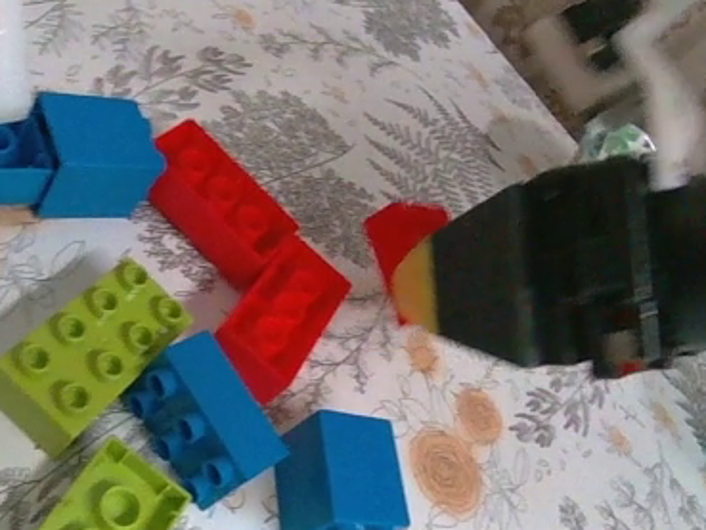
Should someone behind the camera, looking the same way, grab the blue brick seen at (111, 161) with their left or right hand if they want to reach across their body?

Right

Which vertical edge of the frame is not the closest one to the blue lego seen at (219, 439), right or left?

Right

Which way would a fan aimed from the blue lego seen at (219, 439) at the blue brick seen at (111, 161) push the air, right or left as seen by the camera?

Left

